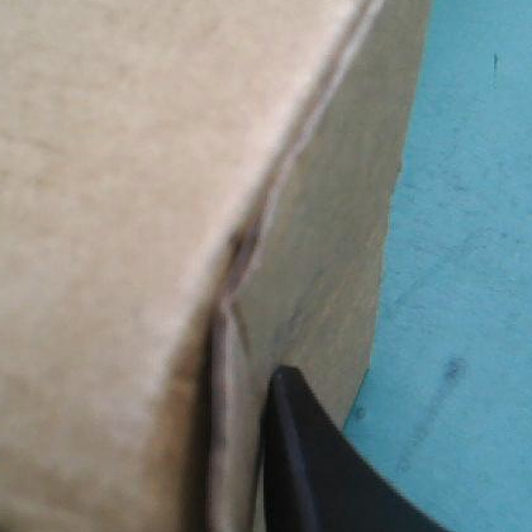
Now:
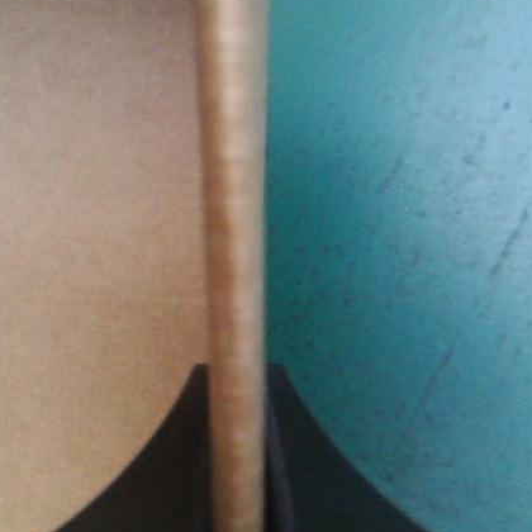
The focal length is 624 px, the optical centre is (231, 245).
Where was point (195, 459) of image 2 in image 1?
on the gripper
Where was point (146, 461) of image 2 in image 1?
on the gripper
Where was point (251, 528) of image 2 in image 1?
moved
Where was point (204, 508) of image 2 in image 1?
on the gripper
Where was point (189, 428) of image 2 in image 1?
on the gripper
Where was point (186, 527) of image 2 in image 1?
on the gripper
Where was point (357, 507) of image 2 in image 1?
on the gripper
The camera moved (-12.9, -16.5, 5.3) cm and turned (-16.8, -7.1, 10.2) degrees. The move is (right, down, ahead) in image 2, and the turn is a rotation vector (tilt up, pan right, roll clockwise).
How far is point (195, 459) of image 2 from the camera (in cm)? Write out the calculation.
Match in image 1: it moves with the camera, so can't triangulate
Estimated depth ≈ 8.4 cm
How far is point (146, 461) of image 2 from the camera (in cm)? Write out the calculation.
Match in image 1: it moves with the camera, so can't triangulate
Estimated depth ≈ 8.4 cm
